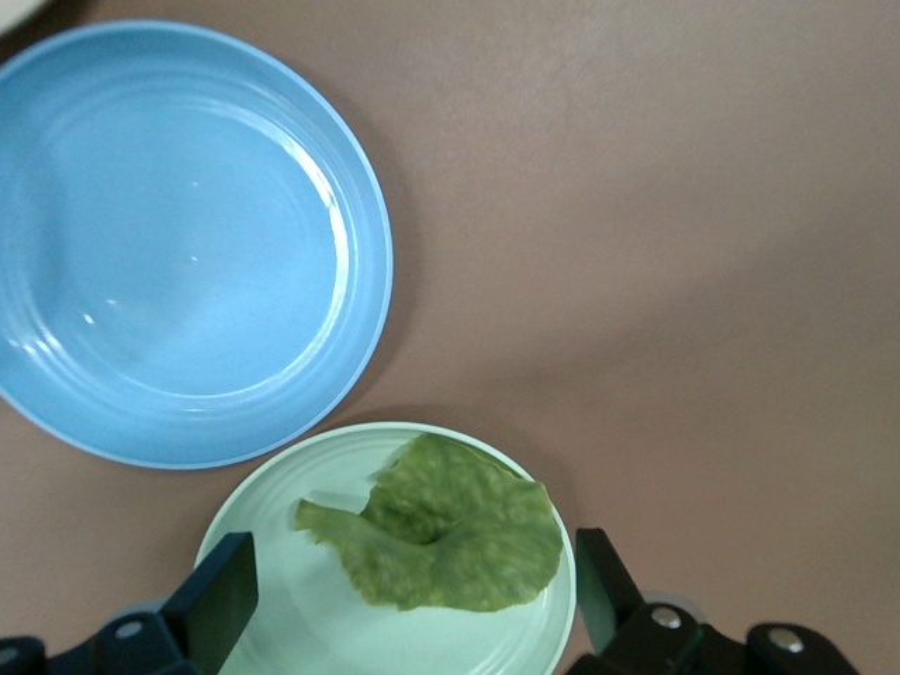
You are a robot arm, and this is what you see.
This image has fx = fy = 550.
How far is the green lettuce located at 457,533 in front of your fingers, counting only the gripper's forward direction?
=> About 12.1 cm
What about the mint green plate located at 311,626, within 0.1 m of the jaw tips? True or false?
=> False
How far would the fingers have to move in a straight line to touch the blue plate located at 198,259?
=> About 18.1 cm
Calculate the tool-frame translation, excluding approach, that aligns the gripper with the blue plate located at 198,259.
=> 11.2 cm to the left / 8.7 cm up
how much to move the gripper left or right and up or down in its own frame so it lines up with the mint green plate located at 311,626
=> 6.7 cm to the left / 11.5 cm down
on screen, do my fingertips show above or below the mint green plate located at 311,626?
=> Above
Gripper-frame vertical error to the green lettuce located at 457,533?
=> 5.8 cm down
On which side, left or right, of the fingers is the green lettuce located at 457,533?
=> Right
